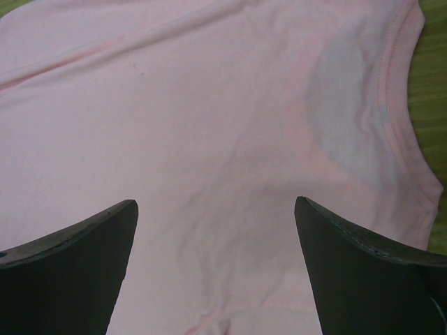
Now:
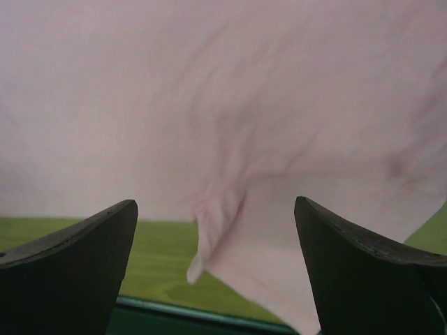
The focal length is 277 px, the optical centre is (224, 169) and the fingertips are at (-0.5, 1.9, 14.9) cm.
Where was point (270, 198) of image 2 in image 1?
[250, 331]
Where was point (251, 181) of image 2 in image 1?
[232, 315]
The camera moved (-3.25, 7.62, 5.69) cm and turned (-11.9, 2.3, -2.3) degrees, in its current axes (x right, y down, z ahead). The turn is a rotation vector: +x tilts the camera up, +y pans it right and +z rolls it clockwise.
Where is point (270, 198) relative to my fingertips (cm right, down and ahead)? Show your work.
Same point in image 1: (250, 331)
Lens distortion: small
With the camera's turn undone = (250, 331) rotated by (11.9, -2.3, 2.3) degrees = (232, 262)
Parallax in y = 262 - 198 = 64 px
Pixels from centre = 262 - 169 = 93 px
Depth = (focal length × move down - pixels from centre × move ahead) / parallax = (277 × 7.62 - 93 × 5.69) / 64 = (2110.74 - 529.17) / 64 = 1581.57 / 64 = 24.7 cm
Right of the camera = (x - centre x) × depth / focal length = (270 - 224) × 24.7 / 277 = 4.1 cm
Down from the camera = (y - centre y) × depth / focal length = (198 - 169) × 24.7 / 277 = 2.6 cm
Offset = (right, down, depth) - fingertips = (4.1, 2.6, 24.7) - (-0.5, 1.9, 14.9) = (4.6, 0.7, 9.8) cm
If I closed now, would that point be between the fingertips? no
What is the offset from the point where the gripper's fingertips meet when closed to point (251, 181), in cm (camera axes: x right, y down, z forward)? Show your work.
Same point in image 1: (232, 315)
Lens distortion: small
With the camera's turn undone = (232, 315) rotated by (11.9, -2.3, 2.3) degrees = (216, 248)
Parallax in y = 248 - 181 = 67 px
Pixels from centre = 248 - 169 = 79 px
Depth = (focal length × move down - pixels from centre × move ahead) / parallax = (277 × 7.62 - 79 × 5.69) / 67 = (2110.74 - 449.51) / 67 = 1661.23 / 67 = 24.8 cm
Right of the camera = (x - centre x) × depth / focal length = (251 - 224) × 24.8 / 277 = 2.4 cm
Down from the camera = (y - centre y) × depth / focal length = (181 - 169) × 24.8 / 277 = 1.1 cm
Offset = (right, down, depth) - fingertips = (2.4, 1.1, 24.8) - (-0.5, 1.9, 14.9) = (2.9, -0.8, 9.9) cm
If I closed now, would that point be between the fingertips? no
